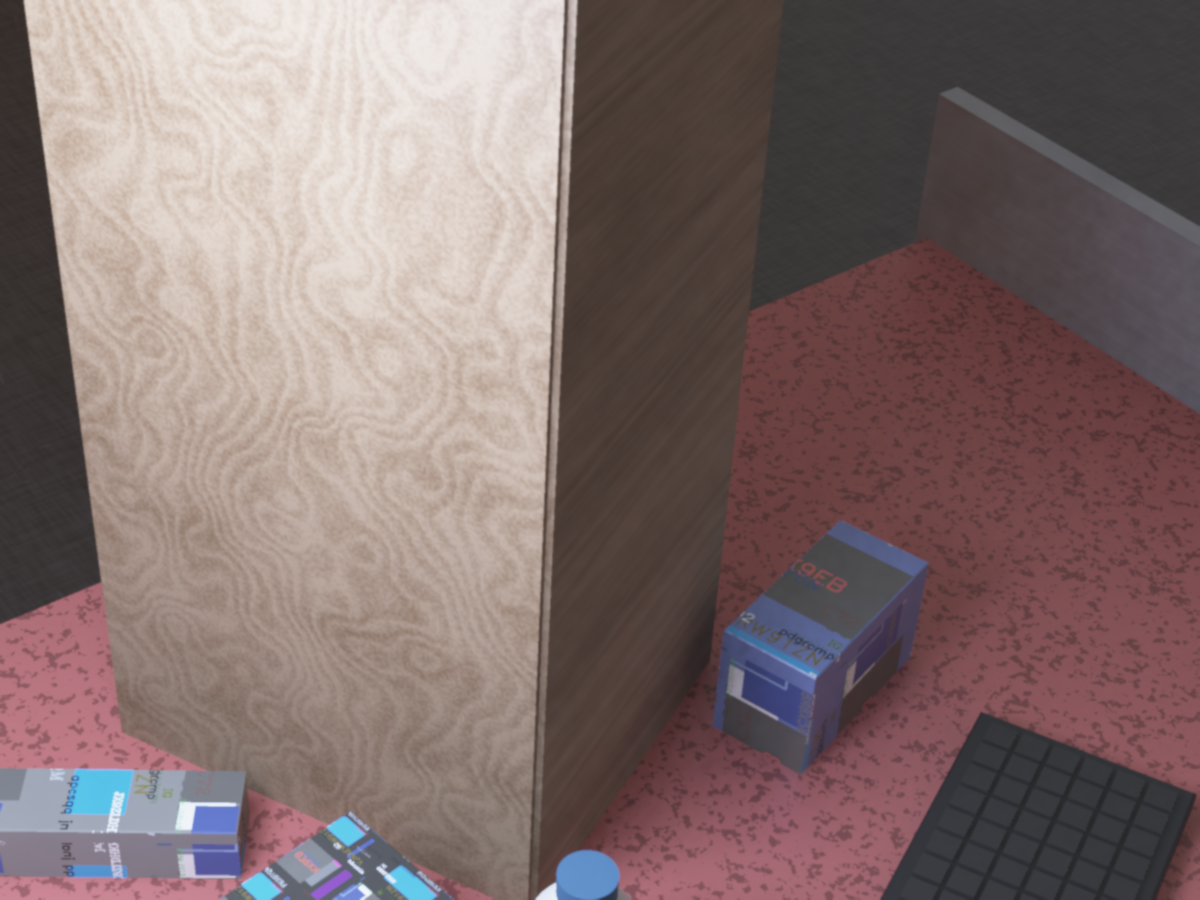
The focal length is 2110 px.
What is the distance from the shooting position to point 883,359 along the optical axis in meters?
1.537

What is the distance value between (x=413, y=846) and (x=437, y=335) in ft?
1.128

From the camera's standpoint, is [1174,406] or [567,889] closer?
[567,889]

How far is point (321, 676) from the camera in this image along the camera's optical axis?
109.3 centimetres

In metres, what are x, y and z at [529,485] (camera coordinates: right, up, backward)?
(-0.032, -0.016, -0.944)

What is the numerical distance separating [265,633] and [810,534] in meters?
0.423

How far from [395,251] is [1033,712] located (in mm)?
553

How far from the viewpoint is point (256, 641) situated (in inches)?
43.42

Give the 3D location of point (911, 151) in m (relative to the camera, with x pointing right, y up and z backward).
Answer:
(0.444, 0.425, -3.000)

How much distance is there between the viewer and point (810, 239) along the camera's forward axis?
2.804 metres

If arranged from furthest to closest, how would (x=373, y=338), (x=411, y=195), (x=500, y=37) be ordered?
(x=373, y=338), (x=411, y=195), (x=500, y=37)

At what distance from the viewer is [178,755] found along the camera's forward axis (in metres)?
1.197

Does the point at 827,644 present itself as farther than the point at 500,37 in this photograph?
Yes

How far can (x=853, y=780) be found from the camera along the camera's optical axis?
120.9 cm

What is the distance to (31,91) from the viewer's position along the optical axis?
3015 millimetres

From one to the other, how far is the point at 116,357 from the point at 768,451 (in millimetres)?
546

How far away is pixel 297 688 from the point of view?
1109mm
